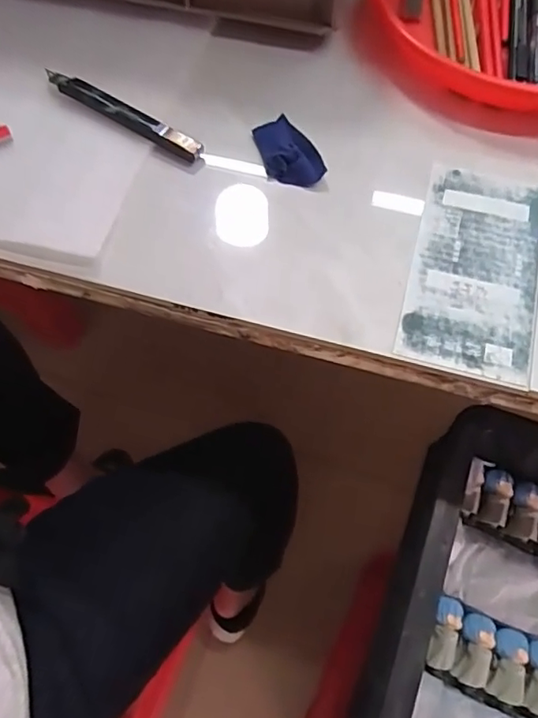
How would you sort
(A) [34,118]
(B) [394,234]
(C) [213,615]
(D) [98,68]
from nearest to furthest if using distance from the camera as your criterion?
(B) [394,234] < (A) [34,118] < (D) [98,68] < (C) [213,615]

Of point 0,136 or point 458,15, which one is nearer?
point 0,136

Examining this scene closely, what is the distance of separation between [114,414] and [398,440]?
0.545 meters

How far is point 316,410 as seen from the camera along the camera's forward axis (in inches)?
40.57

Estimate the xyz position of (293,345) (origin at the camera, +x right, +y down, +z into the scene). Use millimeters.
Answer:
(16, -8, 346)

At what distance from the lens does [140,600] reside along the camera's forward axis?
442 mm

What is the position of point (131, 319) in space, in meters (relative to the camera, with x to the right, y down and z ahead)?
(-0.255, -0.074, 1.012)

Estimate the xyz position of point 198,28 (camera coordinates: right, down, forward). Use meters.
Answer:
(-0.058, -0.272, 0.450)

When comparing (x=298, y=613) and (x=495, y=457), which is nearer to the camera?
(x=495, y=457)

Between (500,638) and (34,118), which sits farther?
(500,638)

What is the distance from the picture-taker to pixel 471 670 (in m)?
0.440

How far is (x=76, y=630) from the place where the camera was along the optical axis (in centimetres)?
42.5

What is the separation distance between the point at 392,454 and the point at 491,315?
0.707 metres

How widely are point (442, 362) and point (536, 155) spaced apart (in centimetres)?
18.5

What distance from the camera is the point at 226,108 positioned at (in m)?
0.423

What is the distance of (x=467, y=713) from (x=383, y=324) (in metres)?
0.321

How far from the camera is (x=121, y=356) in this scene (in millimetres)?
1044

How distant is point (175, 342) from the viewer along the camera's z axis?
1028 millimetres

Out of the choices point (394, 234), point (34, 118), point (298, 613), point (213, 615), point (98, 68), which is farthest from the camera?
point (298, 613)

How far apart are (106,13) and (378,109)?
0.787 feet

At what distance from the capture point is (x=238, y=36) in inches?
17.62

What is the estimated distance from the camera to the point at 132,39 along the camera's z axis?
17.69 inches

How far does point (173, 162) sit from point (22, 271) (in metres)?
0.130
